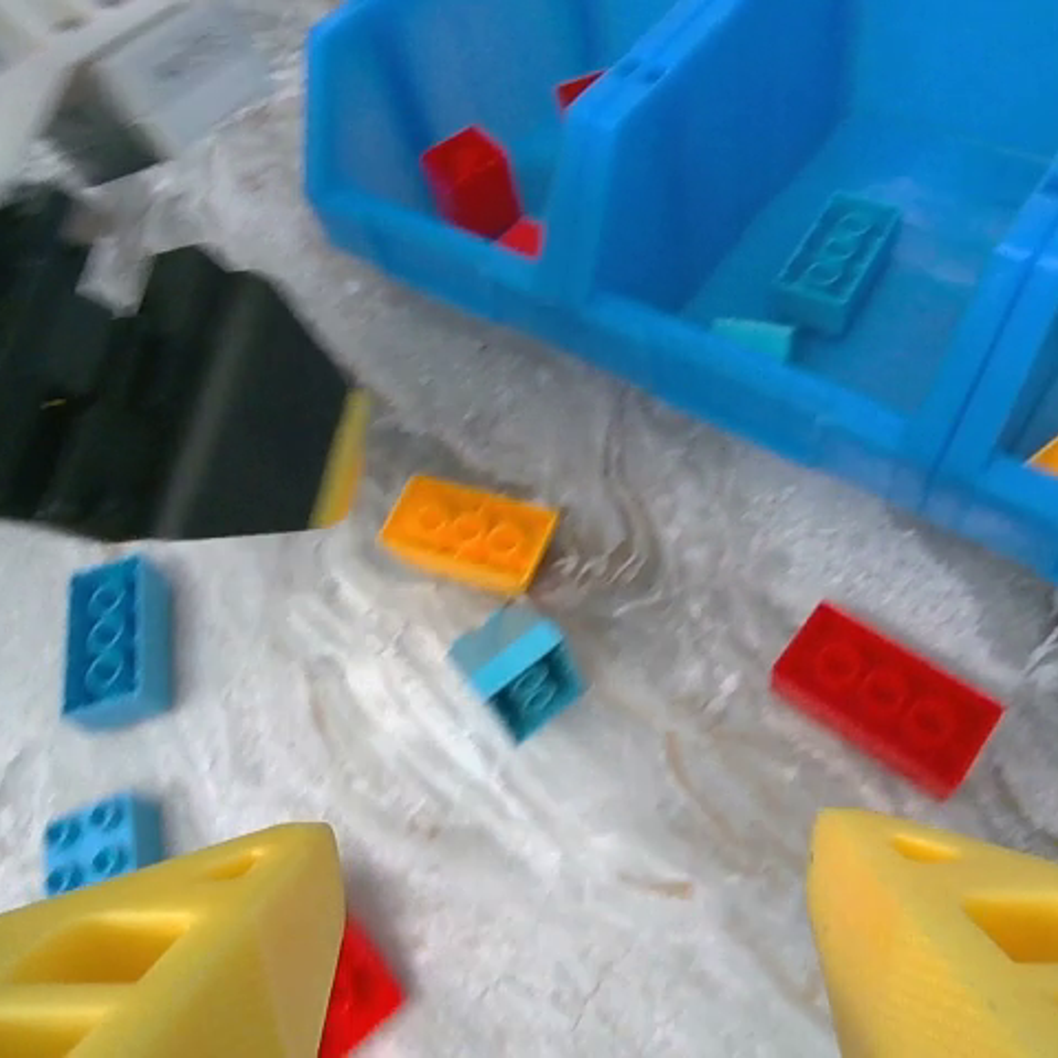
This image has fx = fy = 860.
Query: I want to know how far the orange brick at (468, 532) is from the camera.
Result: 0.33 m
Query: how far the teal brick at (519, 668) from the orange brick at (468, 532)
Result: 0.08 m
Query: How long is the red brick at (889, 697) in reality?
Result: 0.06 m
